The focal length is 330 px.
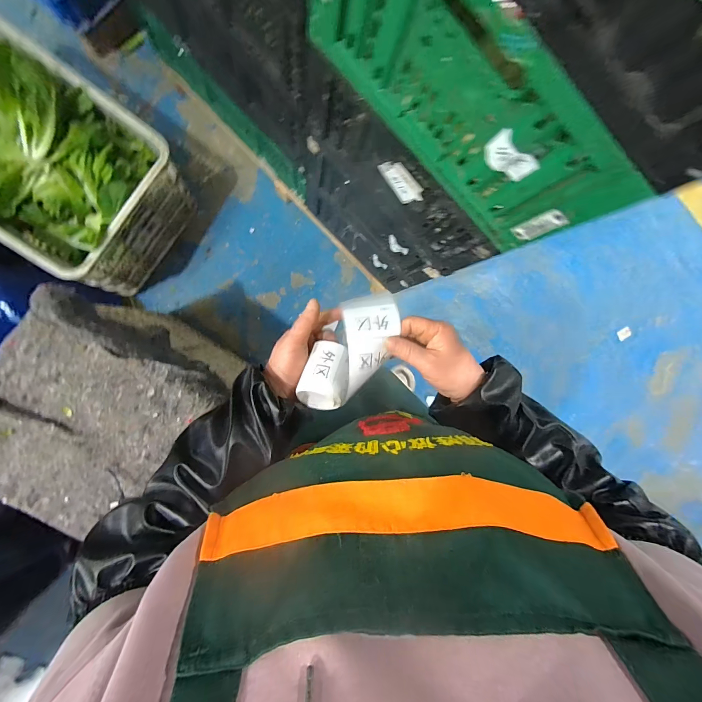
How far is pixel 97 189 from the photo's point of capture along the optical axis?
0.829 metres

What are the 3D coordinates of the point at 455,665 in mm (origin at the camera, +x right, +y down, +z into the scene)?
(51, 154, 163)

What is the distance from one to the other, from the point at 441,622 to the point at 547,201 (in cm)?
40.3

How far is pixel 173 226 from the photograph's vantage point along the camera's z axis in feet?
3.464

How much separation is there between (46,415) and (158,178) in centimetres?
61.7

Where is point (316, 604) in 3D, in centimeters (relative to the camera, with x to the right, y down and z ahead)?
(-1.8, 13.5, 17.7)

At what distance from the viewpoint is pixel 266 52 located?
1.841 ft

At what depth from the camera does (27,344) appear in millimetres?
580

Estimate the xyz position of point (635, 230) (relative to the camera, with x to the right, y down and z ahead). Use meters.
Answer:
(1.140, -0.484, 1.338)

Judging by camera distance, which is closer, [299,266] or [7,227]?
[7,227]

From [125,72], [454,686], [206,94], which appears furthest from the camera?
[125,72]

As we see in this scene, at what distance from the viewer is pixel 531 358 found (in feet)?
4.517

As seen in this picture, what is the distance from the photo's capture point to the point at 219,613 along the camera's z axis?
18.4cm

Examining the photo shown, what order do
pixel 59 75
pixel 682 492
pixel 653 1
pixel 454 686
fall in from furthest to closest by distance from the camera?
pixel 682 492 > pixel 59 75 > pixel 653 1 > pixel 454 686

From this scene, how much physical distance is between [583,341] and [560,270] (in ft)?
1.041

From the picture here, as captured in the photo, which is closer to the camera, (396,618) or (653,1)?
(396,618)

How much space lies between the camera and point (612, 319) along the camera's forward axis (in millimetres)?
1379

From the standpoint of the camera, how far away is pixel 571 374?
1.396m

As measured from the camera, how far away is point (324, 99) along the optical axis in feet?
1.677

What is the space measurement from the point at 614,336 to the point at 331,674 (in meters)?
1.669

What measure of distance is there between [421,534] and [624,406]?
1691mm

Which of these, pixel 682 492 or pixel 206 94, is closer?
pixel 206 94

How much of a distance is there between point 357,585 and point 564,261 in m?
1.483
